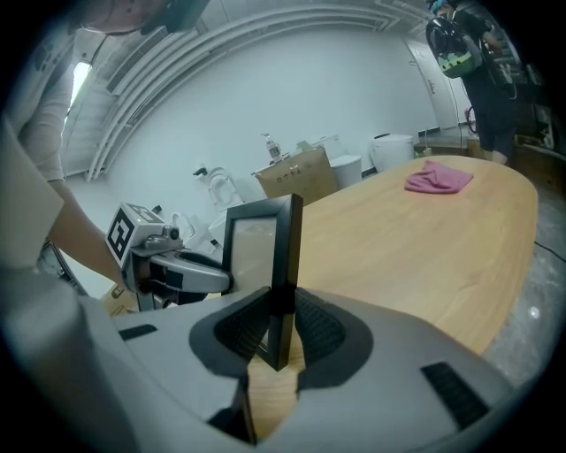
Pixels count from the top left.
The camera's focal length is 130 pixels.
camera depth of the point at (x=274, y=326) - 0.10 m
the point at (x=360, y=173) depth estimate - 1.18 m
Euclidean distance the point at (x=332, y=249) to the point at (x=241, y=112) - 1.91 m
